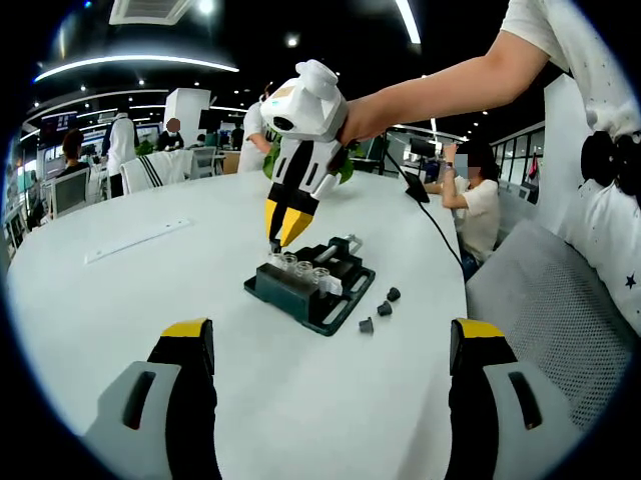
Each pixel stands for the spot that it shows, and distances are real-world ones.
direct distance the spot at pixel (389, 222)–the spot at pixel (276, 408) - 0.564 metres
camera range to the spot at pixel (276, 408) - 0.126 metres
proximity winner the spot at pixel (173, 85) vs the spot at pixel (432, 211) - The spot at pixel (432, 211)
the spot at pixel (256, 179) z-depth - 1.090 metres
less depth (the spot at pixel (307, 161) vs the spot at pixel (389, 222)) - The spot at pixel (307, 161)
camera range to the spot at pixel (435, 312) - 0.255 metres
